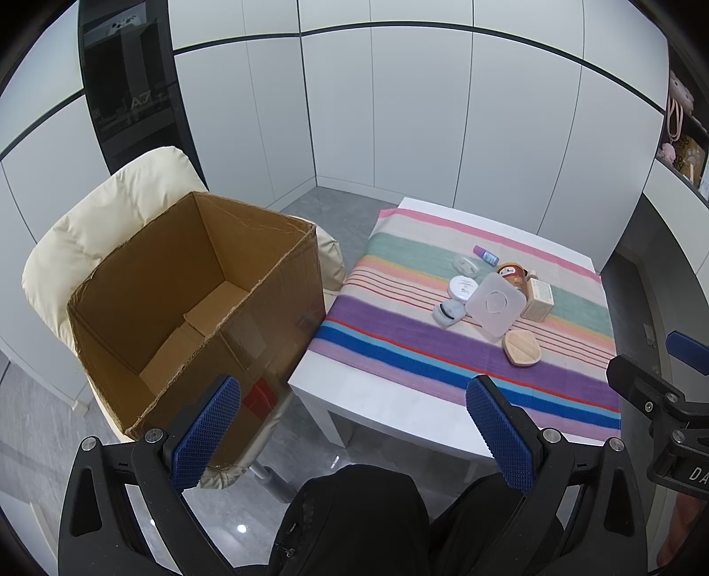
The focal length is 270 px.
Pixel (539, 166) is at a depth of 0.883 meters.
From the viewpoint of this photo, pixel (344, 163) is 1.467 meters away.
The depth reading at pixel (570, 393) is 0.305 meters.
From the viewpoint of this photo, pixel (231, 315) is 0.218 meters away.
